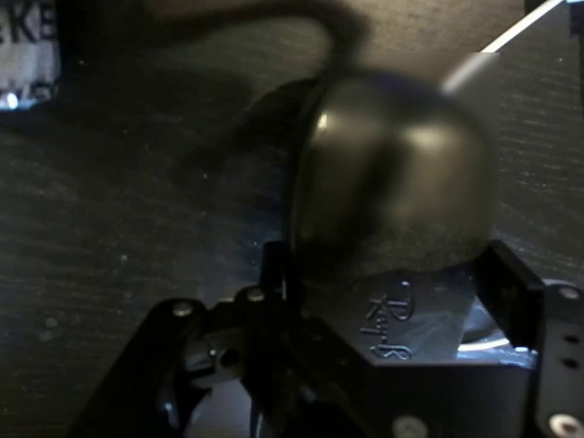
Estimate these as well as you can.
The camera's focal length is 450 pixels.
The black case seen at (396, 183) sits 5 inches from the camera.
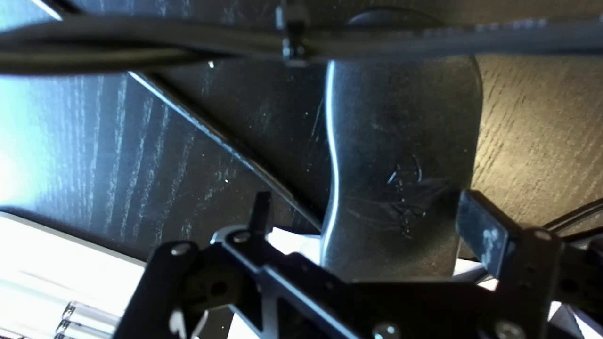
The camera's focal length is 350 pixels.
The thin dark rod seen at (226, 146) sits 8 inches from the camera.
